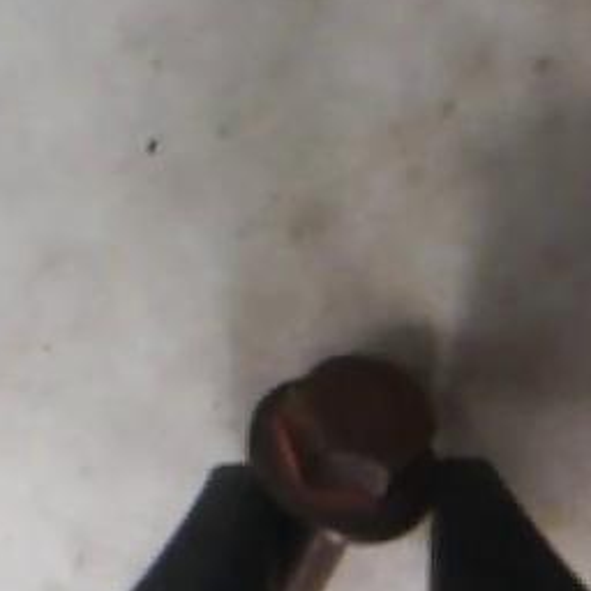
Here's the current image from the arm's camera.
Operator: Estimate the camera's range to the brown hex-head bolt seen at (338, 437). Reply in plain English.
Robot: The brown hex-head bolt seen at (338, 437) has a depth from the camera of 11.0 cm.
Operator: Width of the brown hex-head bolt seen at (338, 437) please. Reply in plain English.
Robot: The breadth of the brown hex-head bolt seen at (338, 437) is about 1.8 cm.
